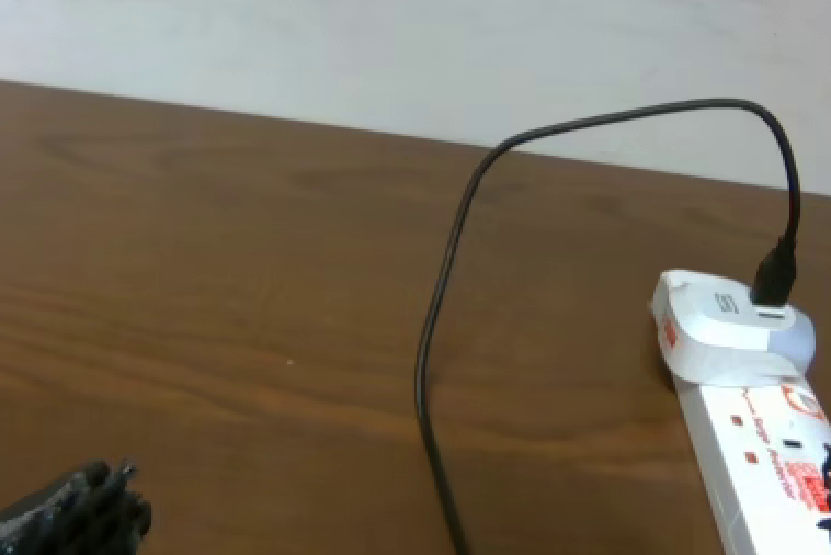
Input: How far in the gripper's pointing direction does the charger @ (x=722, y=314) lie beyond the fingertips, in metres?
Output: 0.22 m
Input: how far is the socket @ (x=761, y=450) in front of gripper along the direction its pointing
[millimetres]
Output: 169 mm
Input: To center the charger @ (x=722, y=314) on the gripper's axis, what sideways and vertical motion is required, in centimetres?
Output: 12 cm to the right, then 10 cm down
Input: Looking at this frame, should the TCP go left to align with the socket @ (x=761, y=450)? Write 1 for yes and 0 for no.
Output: 0
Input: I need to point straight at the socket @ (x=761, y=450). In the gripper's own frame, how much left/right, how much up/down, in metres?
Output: 0.13 m to the right, then 0.13 m down
